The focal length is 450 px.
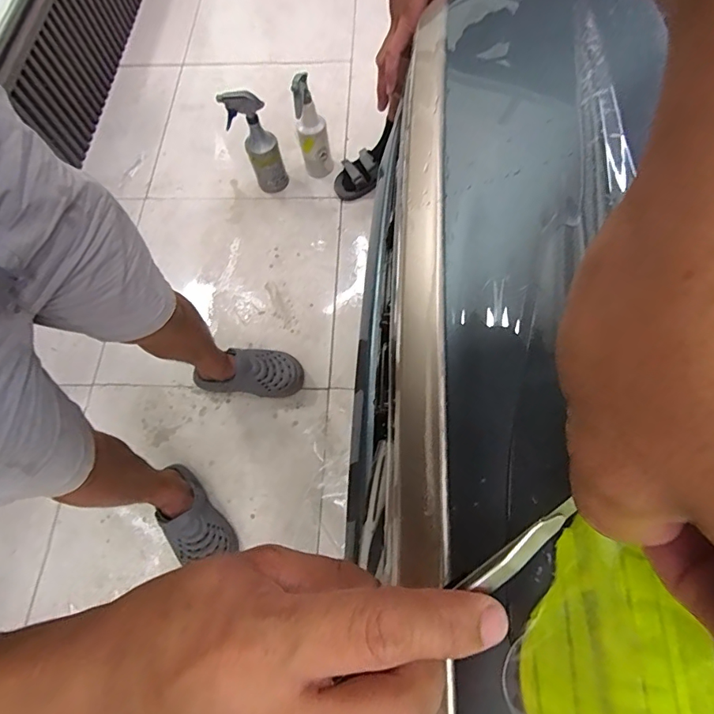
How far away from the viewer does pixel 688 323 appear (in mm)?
56

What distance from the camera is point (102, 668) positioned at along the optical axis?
14.8 centimetres

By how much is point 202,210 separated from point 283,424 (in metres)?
0.739

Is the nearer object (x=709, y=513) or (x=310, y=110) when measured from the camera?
(x=709, y=513)

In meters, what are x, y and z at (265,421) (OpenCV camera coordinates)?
(-0.222, 0.158, 1.123)

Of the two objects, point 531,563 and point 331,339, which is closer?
point 531,563

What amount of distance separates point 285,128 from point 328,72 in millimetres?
354

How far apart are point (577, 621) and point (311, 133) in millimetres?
1364

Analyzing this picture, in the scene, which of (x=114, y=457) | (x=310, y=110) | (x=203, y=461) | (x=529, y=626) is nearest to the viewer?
(x=529, y=626)

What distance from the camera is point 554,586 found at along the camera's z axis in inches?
5.88

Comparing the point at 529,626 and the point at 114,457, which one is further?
the point at 114,457

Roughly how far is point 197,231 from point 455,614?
4.633ft

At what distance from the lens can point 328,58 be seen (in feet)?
5.473

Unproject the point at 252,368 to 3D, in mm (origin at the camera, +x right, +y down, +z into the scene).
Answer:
(-246, 27, 1085)

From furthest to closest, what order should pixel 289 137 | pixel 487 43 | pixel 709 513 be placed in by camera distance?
pixel 289 137
pixel 487 43
pixel 709 513

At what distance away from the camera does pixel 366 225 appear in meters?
1.301

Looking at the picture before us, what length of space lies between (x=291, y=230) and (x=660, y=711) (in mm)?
1308

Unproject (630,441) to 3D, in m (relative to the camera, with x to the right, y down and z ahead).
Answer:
(0.044, 0.014, 0.071)

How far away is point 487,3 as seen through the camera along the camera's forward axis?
56.4 cm

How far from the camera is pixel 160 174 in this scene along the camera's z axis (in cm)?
149.3

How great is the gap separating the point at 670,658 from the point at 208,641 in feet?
0.427

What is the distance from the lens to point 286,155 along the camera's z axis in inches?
56.00

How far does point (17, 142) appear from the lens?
0.499m
